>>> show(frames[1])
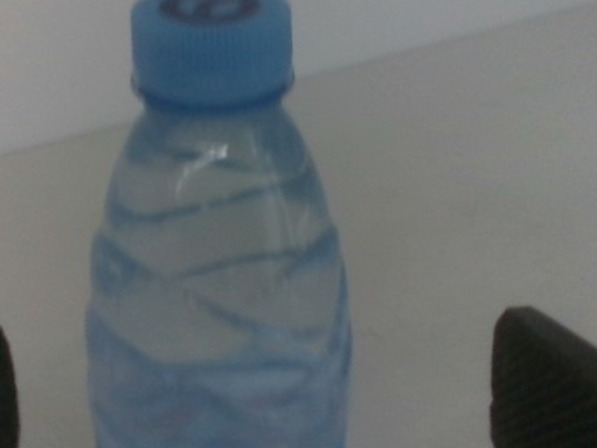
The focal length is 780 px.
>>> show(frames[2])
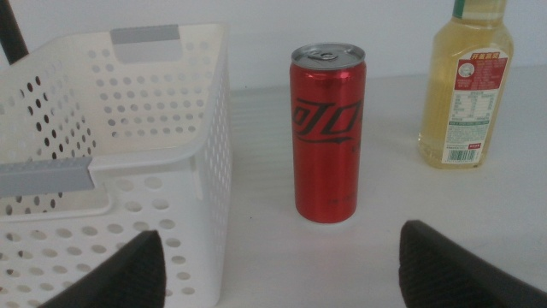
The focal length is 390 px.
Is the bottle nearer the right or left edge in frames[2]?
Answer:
Right.
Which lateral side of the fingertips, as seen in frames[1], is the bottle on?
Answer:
Left.
